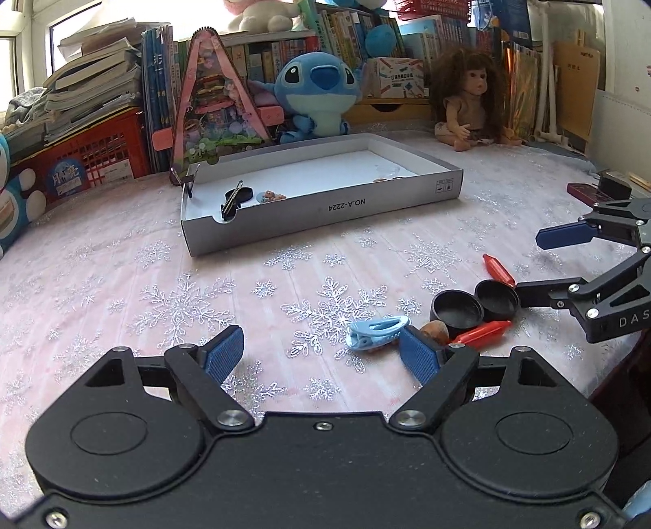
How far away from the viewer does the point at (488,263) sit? 0.210m
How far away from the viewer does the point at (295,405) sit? 0.135m
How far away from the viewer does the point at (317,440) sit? 0.054m
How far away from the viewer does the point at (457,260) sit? 0.228m
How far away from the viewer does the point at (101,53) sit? 0.331m
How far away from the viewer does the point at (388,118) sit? 0.600m
